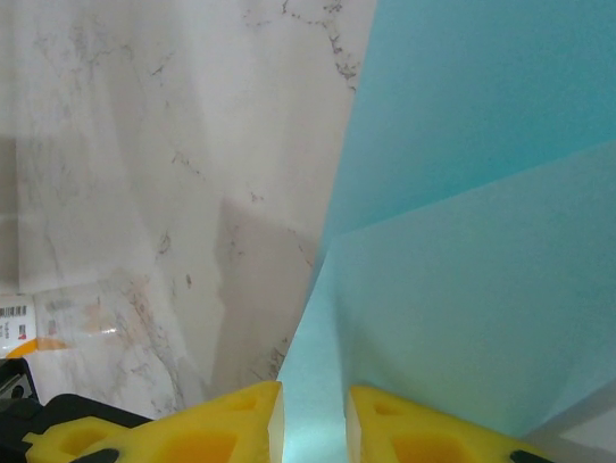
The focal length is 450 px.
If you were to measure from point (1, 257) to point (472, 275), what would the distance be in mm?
699

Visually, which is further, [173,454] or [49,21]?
[49,21]

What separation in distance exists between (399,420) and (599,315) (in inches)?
1.35

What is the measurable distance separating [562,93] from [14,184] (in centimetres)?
69.4

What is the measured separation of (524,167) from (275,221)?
0.234 ft

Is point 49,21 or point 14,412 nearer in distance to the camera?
point 14,412

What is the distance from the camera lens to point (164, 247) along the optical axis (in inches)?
7.36

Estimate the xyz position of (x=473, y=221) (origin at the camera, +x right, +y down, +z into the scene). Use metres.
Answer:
(0.027, -0.002, 0.071)

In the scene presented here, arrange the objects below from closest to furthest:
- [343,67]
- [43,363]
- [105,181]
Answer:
1. [343,67]
2. [105,181]
3. [43,363]

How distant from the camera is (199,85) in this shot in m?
0.16

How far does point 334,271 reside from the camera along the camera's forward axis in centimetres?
9.9

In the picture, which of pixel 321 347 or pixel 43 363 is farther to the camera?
pixel 43 363

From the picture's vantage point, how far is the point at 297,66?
11.3 centimetres

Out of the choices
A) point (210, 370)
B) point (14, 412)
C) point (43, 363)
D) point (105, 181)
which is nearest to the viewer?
point (14, 412)

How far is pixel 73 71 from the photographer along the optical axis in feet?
0.97

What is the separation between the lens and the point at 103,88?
0.24 m

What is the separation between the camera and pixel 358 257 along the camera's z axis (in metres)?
0.09

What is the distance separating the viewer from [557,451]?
6.8 centimetres

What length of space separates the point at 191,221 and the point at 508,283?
4.83 inches

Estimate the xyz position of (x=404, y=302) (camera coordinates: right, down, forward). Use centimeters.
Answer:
(1.8, 1.3, 8.3)

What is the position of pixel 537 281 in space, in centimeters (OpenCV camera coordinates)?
(3.3, 0.7, 6.4)

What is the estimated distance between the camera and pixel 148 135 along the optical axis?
0.20m

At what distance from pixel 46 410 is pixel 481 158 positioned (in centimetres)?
14.4
